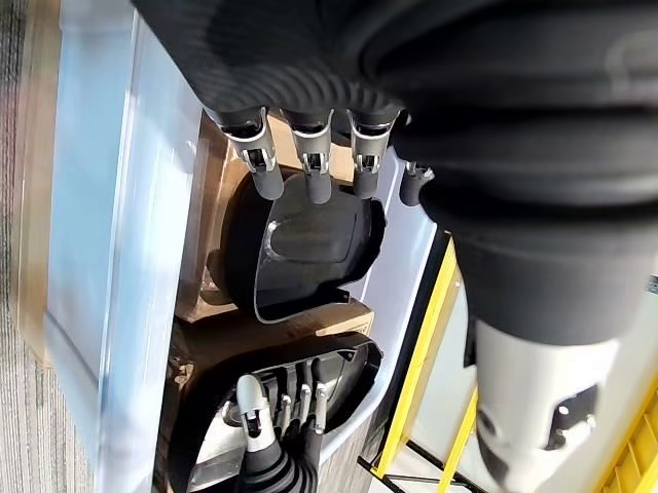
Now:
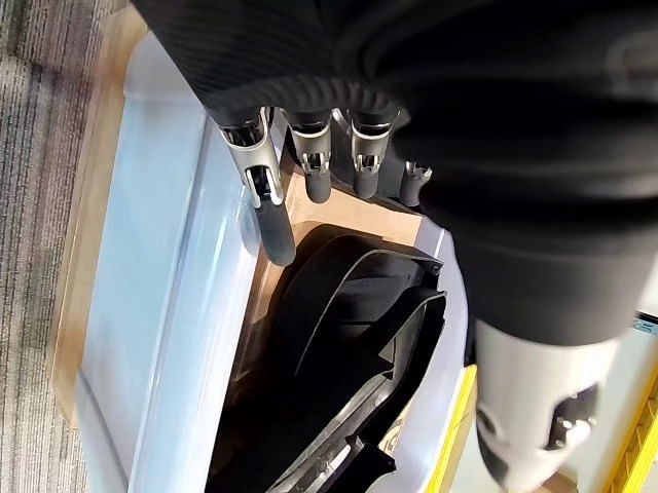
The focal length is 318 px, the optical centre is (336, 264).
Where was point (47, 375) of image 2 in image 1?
[13, 326]
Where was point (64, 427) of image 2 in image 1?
[37, 373]
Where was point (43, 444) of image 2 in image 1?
[18, 392]
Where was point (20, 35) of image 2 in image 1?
out of view
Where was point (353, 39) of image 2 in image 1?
on the gripper
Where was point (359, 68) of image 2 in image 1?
on the gripper
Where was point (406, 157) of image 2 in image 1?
on the gripper
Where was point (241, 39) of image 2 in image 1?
on the gripper
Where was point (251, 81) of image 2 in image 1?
on the gripper
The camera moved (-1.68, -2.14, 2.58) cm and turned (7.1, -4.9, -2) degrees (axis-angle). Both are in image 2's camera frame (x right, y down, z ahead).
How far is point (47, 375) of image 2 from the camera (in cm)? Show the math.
Match in image 1: (13, 326)
Lens distortion: small
With the camera's turn undone = (13, 326) rotated by (-7.1, 4.9, 2) degrees = (53, 351)
Shift in y = 351 − 375 = -24 px
Pixels from centre = 351 − 264 = 87 px
Depth = (focal length × move down − pixels from centre × move ahead) ÷ shift = (318 × (-2.14) − 87 × 2.58) ÷ (-24) = (-680.52 − 224.46) ÷ (-24) = -904.98 ÷ (-24) = 37.7 cm
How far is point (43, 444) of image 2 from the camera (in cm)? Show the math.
Match in image 1: (18, 392)
Lens distortion: small
With the camera's turn undone = (18, 392) rotated by (-7.1, 4.9, 2) degrees = (48, 417)
Shift in y = 417 − 444 = -27 px
Pixels from centre = 417 − 264 = 153 px
Depth = (focal length × move down − pixels from centre × move ahead) ÷ shift = (318 × (-2.14) − 153 × 2.58) ÷ (-27) = (-680.52 − 394.74) ÷ (-27) = -1075.26 ÷ (-27) = 39.8 cm
